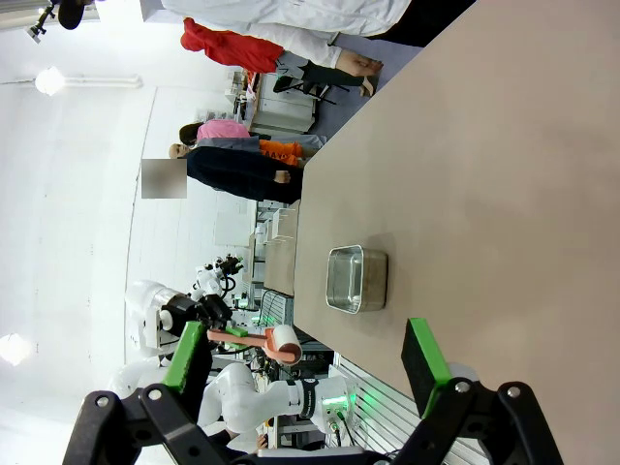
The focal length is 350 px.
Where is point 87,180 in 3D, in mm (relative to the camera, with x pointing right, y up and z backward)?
(-3291, 861, -4426)

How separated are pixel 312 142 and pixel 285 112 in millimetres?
669

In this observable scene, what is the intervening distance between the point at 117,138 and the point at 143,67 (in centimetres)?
115.1

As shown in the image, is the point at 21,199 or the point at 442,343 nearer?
the point at 442,343

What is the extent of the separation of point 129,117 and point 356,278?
207.97 inches

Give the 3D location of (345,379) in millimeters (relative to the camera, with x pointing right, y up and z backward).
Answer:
(111, -453, -1077)

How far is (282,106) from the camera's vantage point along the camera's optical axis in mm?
4646

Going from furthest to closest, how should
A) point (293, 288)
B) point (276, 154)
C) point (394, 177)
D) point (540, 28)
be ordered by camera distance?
1. point (276, 154)
2. point (293, 288)
3. point (394, 177)
4. point (540, 28)

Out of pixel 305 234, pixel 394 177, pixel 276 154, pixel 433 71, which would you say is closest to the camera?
pixel 433 71

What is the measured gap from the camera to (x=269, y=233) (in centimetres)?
260.5

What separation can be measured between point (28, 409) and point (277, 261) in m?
4.932

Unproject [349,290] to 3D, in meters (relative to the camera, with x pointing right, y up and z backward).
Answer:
(0.084, -0.112, -0.768)

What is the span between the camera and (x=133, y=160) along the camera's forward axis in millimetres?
4672

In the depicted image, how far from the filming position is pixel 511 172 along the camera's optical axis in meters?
0.364

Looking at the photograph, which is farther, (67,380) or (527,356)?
(67,380)

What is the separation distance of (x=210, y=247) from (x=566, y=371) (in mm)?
4939

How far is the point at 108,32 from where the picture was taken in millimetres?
3655

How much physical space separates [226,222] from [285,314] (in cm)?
314.3

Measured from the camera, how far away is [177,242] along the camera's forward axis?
4.761m

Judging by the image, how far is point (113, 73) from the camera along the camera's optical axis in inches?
177.14

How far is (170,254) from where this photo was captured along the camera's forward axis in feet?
15.450

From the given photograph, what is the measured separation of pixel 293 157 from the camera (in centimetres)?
342.0

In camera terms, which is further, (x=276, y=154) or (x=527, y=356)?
(x=276, y=154)
